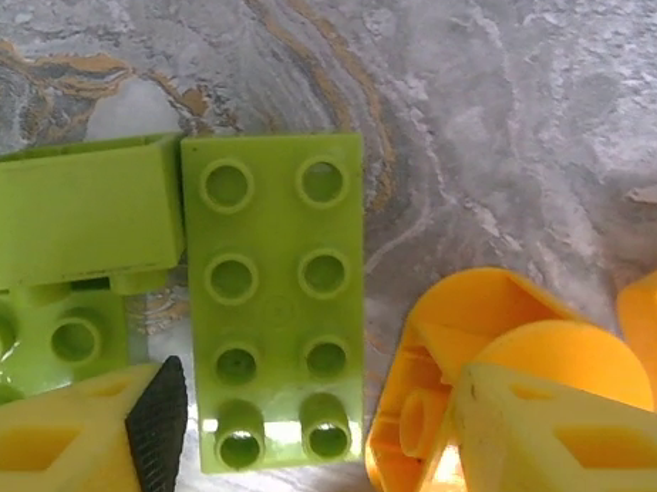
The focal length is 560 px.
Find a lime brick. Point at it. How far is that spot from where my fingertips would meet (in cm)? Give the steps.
Where the fingertips would meet: pixel (316, 394), depth ~ 9.3 cm
Lime brick: pixel (275, 297), depth ~ 10.0 cm
Ahead = object depth - fingertip depth = 10.0 - 9.3 = 0.7 cm
Right of the fingertips ~ -0.7 cm
Down from the fingertips ~ -1.5 cm
Distance = sqrt(ahead**2 + right**2 + down**2) = sqrt(0.7**2 + (-0.7)**2 + (-1.5)**2) = 1.8 cm
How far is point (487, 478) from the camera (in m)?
0.076
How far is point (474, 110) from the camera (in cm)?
11.9
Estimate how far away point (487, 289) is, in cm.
11.7
